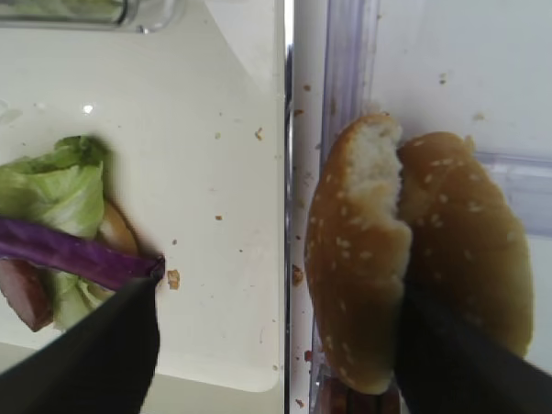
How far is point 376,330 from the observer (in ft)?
0.373

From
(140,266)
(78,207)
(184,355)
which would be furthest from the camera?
(184,355)

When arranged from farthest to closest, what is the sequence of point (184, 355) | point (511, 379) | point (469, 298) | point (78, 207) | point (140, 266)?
1. point (184, 355)
2. point (140, 266)
3. point (78, 207)
4. point (469, 298)
5. point (511, 379)

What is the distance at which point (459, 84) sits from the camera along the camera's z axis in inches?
6.57

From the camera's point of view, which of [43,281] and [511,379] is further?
[43,281]

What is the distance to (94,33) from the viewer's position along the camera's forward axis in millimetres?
187

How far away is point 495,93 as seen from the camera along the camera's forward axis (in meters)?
0.165

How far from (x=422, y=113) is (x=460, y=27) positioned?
3.3 centimetres

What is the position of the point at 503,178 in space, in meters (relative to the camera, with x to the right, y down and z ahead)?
(0.091, -0.011, 0.180)

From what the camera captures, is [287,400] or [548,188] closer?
[548,188]

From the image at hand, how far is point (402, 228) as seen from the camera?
0.361 feet

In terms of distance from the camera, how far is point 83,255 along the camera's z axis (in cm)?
21.0

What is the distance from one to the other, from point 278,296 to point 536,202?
0.127 metres

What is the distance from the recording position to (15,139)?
0.224 m

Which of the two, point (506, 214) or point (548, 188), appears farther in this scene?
point (548, 188)

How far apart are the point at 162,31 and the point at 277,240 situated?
10.7 cm

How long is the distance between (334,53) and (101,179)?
0.120 m

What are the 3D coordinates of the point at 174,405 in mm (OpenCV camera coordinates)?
(-62, 120, 279)

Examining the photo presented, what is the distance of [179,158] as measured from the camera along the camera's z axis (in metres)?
0.208

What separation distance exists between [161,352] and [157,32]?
19.0cm

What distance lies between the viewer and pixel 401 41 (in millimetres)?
164

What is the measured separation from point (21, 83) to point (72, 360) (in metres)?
0.173

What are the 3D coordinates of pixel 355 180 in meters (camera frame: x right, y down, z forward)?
(0.022, -0.007, 0.123)
